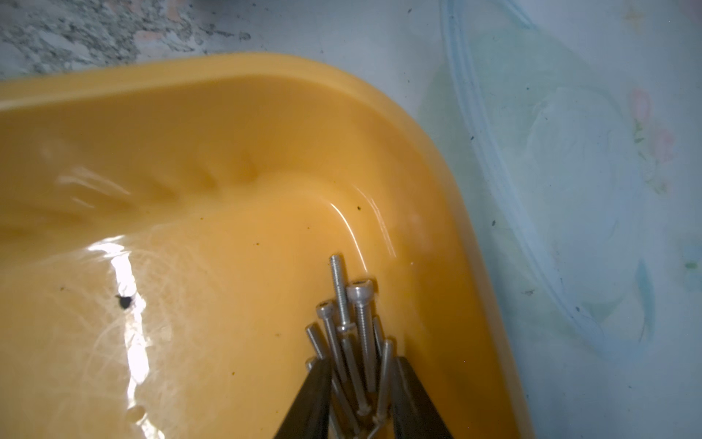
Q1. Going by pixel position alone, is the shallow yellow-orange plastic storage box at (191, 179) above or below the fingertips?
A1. above

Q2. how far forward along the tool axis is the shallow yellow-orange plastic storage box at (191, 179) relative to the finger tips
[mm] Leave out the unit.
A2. 32

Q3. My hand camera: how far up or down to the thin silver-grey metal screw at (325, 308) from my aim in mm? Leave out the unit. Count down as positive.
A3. -5

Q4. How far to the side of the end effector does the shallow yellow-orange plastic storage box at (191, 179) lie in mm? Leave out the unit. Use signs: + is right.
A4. -65

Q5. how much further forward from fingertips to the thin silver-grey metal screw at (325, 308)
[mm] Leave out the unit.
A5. 24

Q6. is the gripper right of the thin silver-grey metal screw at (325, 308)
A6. yep

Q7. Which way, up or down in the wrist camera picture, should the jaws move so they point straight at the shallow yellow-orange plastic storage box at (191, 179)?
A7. up

